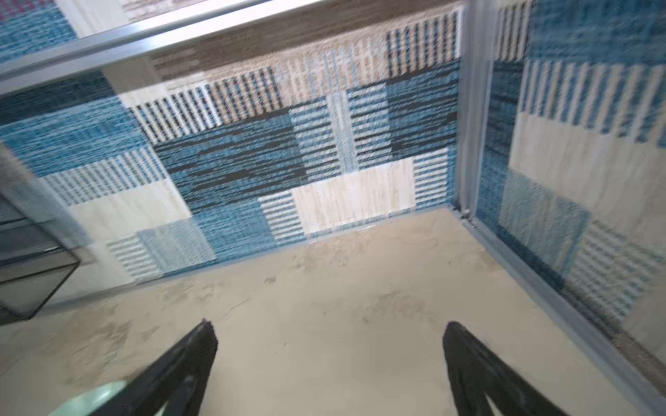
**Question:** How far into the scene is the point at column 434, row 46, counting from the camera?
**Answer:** 38.0 cm.

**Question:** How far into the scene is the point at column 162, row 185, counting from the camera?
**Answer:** 45.3 cm.

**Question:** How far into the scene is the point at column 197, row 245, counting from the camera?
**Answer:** 52.2 cm.

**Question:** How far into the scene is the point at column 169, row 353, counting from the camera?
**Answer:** 7.5 cm.

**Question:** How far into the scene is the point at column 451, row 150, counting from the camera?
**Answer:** 46.9 cm.

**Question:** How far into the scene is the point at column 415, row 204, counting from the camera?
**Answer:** 52.2 cm.

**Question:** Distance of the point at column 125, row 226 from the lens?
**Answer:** Around 48.5 cm.

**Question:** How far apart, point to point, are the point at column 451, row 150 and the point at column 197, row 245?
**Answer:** 57.3 cm or so.

